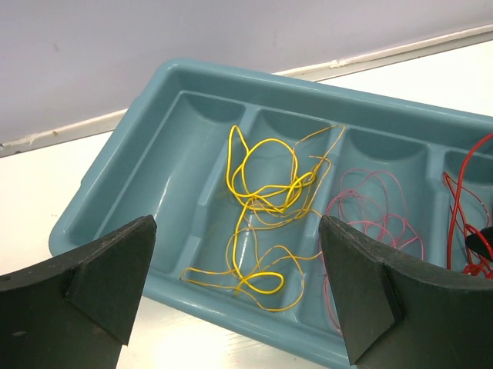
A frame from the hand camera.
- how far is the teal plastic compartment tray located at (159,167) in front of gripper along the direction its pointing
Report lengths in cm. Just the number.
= 20.2
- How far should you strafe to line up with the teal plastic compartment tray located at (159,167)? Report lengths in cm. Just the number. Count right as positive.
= -11.5
